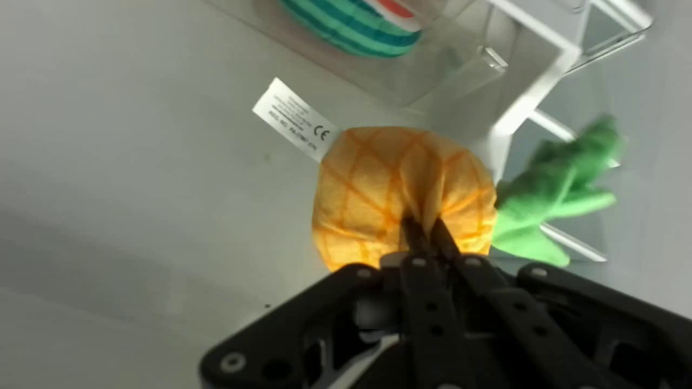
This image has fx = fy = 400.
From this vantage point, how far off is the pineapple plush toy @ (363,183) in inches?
Roughly 6.5 inches.

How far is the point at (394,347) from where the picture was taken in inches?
Depth: 3.7 inches.

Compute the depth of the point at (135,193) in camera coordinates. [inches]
About 10.6 inches.

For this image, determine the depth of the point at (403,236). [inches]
Around 6.1 inches.

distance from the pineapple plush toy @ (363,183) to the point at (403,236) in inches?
My estimate is 1.1 inches.

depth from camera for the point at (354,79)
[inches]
Approximately 12.7 inches.

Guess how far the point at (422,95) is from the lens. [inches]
The depth is 12.3 inches.

